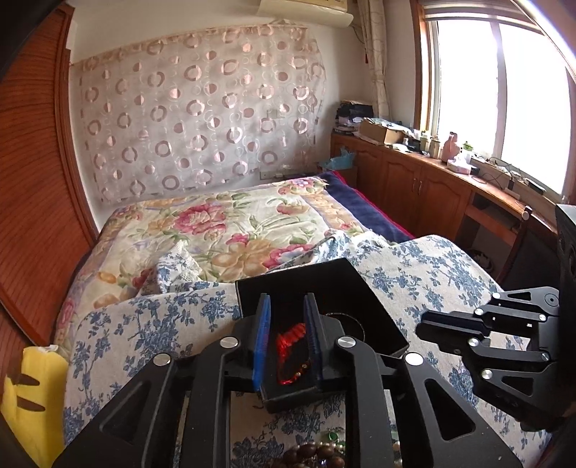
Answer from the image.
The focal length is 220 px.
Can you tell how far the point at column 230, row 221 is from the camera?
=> 1.02 m
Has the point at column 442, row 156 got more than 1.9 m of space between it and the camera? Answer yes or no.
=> No
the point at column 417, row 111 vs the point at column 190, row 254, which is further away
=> The point at column 417, row 111
